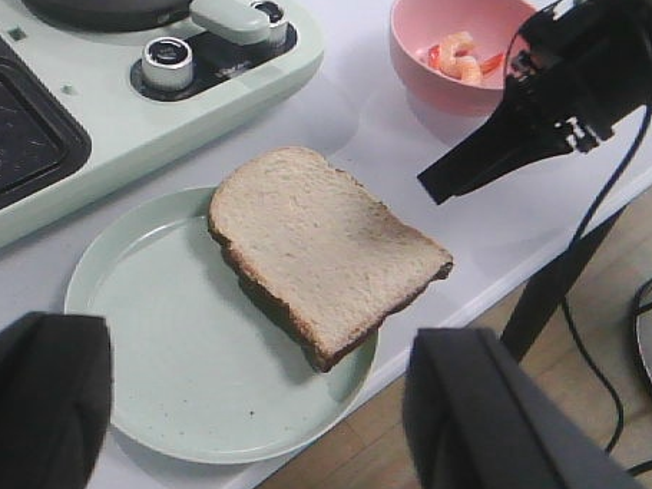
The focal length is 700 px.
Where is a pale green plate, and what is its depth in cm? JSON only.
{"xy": [214, 383], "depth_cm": 40.0}
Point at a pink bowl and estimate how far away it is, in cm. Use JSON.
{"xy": [433, 10], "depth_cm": 58.9}
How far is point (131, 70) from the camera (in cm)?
47.4
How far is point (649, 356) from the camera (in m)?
1.37
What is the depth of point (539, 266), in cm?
48.6
